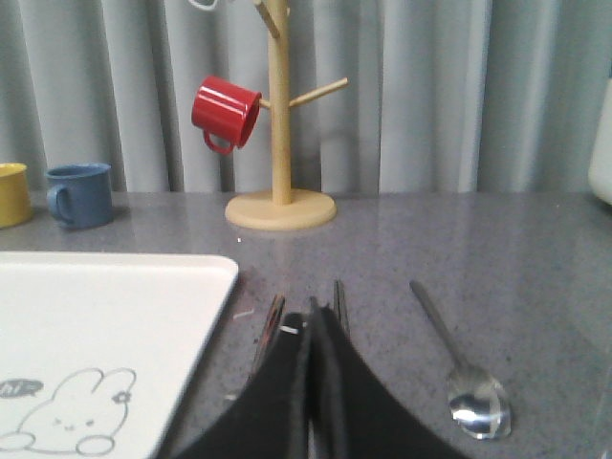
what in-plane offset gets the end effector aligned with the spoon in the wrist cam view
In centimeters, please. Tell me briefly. 10.1cm right and 13.1cm down to line up with the spoon.
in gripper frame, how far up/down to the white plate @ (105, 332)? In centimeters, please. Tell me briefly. Move 13.7cm down.
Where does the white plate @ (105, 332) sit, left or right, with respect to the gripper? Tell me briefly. Looks like left.
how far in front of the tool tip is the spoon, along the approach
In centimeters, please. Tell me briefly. Around 12.8cm to go.
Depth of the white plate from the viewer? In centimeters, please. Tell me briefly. Depth: 36.1cm.
